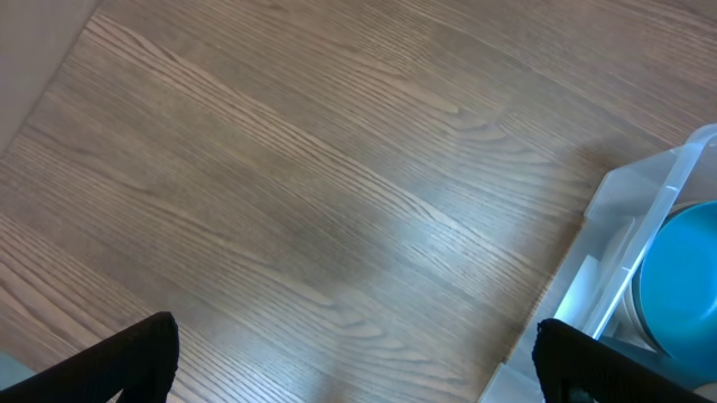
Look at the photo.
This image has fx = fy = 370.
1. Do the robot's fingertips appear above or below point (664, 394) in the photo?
above
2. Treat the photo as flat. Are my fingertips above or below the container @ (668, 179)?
below
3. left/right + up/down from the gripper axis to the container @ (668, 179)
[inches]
10.6 inches to the right, 1.9 inches down
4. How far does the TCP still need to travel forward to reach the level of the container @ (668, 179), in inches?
8.7 inches
